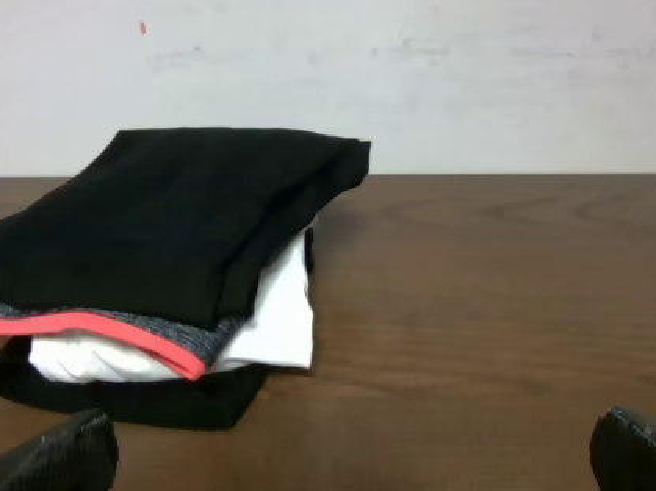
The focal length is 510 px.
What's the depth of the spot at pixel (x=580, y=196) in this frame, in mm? 558 millimeters.
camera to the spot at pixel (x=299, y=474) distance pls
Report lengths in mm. 272 millimeters.
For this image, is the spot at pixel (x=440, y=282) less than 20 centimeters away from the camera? No.
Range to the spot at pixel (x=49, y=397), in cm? 31.5 centimeters.
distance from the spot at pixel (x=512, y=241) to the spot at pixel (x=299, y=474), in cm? 30.6 centimeters.
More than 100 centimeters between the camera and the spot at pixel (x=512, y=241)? No.
